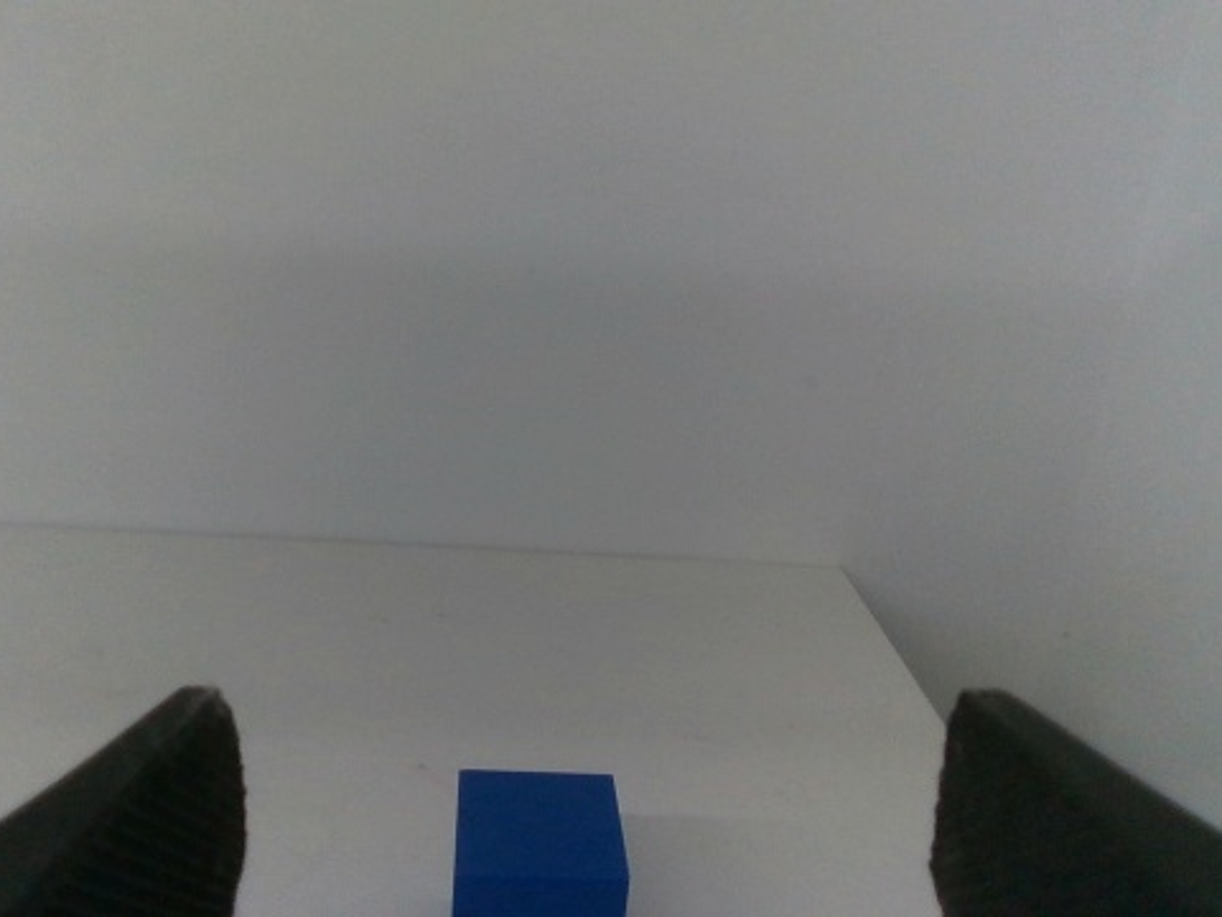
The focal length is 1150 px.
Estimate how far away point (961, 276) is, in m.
0.635
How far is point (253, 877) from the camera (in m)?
0.388
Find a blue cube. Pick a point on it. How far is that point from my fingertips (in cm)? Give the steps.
Where the fingertips would meet: at (600, 764), depth: about 11.9 cm
Blue cube: at (540, 867), depth: about 32.9 cm
Forward = object depth - fingertip depth = 32.9 - 11.9 = 21.0 cm
Right of the fingertips: about -0.5 cm
Down from the fingertips: about 8.5 cm
Straight-line distance = sqrt(forward^2 + right^2 + down^2) = sqrt(21.0^2 + (-0.5)^2 + 8.5^2) = 22.7 cm
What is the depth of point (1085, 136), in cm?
61.2
